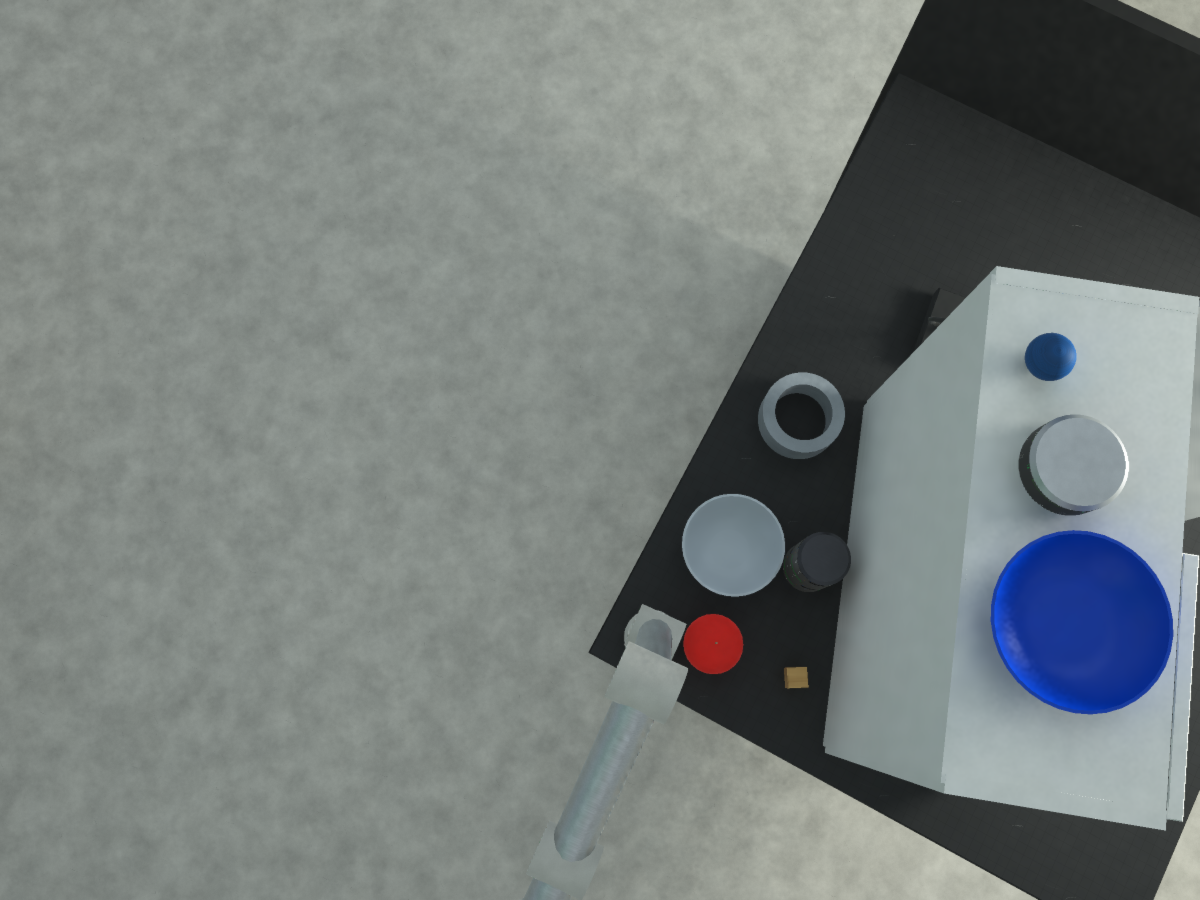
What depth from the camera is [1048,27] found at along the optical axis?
1417mm

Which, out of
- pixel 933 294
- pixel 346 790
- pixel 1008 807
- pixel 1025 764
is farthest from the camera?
pixel 346 790

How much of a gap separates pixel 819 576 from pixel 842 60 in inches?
64.53

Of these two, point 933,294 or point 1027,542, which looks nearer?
point 1027,542

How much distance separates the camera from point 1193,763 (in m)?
1.463

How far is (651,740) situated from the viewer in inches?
91.33

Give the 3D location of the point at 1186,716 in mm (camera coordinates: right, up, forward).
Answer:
(499, -227, 969)

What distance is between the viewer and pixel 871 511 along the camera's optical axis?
140.0 centimetres

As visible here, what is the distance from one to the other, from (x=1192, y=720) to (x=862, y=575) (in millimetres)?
494

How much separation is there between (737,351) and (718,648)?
3.816 ft

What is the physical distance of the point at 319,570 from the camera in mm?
2388

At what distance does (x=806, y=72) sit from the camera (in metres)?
2.609

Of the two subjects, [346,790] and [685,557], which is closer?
[685,557]

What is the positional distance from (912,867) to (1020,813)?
0.903m

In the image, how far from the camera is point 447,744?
2.319 meters

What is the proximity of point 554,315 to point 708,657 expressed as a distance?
1.229 m

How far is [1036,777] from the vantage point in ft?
3.147

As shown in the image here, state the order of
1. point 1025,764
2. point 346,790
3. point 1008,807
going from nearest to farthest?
point 1025,764, point 1008,807, point 346,790

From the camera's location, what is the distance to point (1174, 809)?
95.4 centimetres

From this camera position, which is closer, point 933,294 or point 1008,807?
point 1008,807

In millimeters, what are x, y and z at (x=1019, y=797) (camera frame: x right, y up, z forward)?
(352, -292, 956)

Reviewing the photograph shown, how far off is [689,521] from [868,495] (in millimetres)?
228

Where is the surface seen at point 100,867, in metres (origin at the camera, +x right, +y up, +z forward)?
(-0.997, -0.833, 2.273)
